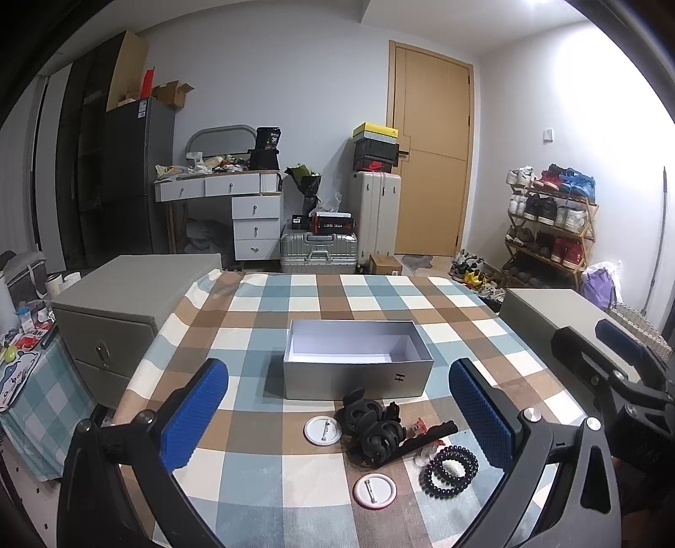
Estimate the distance between the camera and the spot at column 475, row 117. Answer: In camera coordinates, the spot at column 475, row 117 has a depth of 6.3 feet.
Estimate the distance between the camera and the spot at column 457, row 160. Answer: In camera coordinates, the spot at column 457, row 160 has a depth of 7.0 feet.
Estimate the distance between the camera and the spot at column 423, row 450. Answer: In camera coordinates, the spot at column 423, row 450 has a depth of 0.8 feet.
Estimate the distance between the camera and the spot at column 447, row 174. Answer: In camera coordinates, the spot at column 447, row 174 has a depth of 7.1 feet.
Estimate the distance between the camera and the spot at column 123, row 279. Answer: In camera coordinates, the spot at column 123, row 279 has a depth of 1.6 feet.
Estimate the distance between the camera and the spot at column 154, row 215. Answer: In camera coordinates, the spot at column 154, row 215 has a depth of 5.1 feet.
